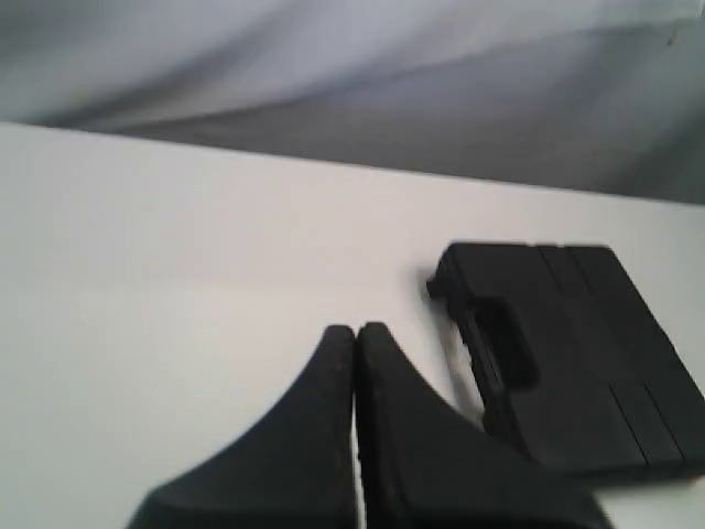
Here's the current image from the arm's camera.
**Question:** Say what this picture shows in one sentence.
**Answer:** A dark, blocky object with a recessed slot in its side rests on a plain white surface, with dark gripper fingers in the foreground.

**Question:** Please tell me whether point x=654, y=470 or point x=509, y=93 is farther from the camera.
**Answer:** Point x=509, y=93.

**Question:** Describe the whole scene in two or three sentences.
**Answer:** A smooth white tabletop fills most of the view, with a black, box-like object lying on its right side. Two dark gripper fingers reach up from the bottom edge, nearly touching at their tips. Behind the table hangs a blurry, grey, fabric-like backdrop with soft folds.

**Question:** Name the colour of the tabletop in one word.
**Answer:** White

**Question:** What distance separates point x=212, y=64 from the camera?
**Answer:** 92.9 cm.

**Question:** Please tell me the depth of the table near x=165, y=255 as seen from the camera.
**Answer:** 60.2 cm.

